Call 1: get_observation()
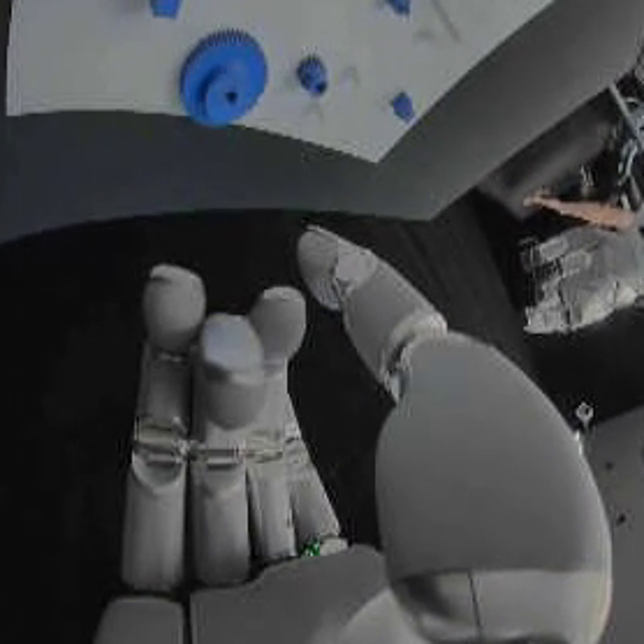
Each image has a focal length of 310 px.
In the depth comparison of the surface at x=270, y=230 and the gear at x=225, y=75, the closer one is the gear at x=225, y=75.
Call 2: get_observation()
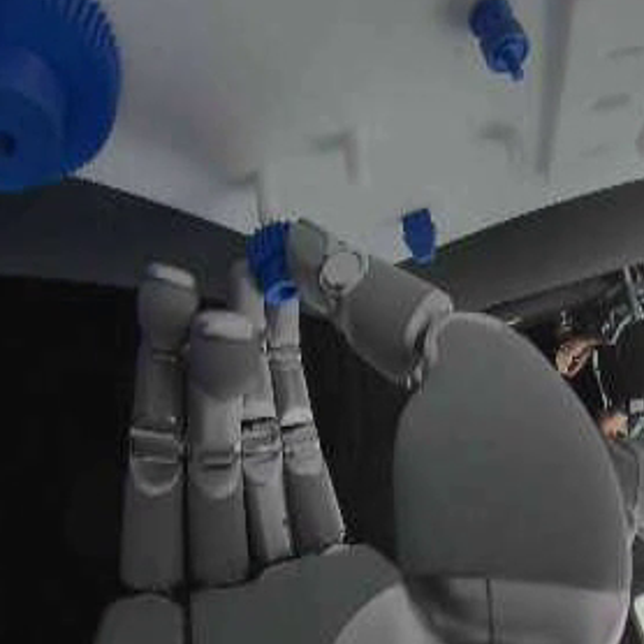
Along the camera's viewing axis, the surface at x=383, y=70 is 9.3 cm out.
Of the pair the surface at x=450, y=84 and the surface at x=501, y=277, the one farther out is the surface at x=501, y=277.
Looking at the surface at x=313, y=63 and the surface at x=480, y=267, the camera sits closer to the surface at x=313, y=63.
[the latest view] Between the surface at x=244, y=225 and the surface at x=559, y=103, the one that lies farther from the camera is the surface at x=244, y=225.
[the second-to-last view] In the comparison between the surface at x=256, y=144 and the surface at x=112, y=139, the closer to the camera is the surface at x=112, y=139.
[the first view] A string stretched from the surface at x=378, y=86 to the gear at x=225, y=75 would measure 16.5 cm.
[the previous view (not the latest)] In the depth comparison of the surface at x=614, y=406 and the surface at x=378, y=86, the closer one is the surface at x=378, y=86.
